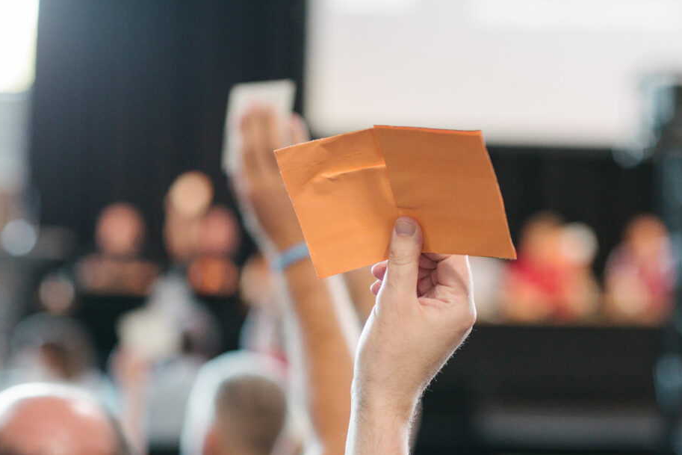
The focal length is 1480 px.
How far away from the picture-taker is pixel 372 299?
6.04 ft

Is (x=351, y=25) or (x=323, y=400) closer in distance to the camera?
(x=323, y=400)

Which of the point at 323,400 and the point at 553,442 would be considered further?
the point at 553,442

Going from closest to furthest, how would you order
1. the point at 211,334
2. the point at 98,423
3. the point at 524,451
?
the point at 98,423, the point at 524,451, the point at 211,334

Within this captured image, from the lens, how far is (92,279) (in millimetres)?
9229

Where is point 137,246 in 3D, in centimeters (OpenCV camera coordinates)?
(-136, 13, 988)

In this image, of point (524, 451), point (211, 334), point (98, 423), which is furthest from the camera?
point (211, 334)

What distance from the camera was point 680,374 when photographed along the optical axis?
20.1 ft

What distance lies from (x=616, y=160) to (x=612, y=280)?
43.0 inches

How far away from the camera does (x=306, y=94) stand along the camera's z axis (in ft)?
32.0

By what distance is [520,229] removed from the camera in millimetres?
9923

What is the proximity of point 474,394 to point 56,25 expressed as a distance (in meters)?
4.22

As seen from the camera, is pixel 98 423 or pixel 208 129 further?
pixel 208 129

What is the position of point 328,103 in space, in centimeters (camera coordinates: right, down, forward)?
(-8, -78, 926)

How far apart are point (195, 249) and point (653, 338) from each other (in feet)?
10.1

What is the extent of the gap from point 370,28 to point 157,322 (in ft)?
7.25

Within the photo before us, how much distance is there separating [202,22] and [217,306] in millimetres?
2108

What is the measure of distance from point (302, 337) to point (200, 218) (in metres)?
8.53

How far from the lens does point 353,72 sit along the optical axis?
9.15 meters

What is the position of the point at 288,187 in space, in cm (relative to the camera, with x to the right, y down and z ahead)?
(-4, -3, 105)

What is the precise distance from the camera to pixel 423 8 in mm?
8916

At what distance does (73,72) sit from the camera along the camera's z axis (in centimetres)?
1027

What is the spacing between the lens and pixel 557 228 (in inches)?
377
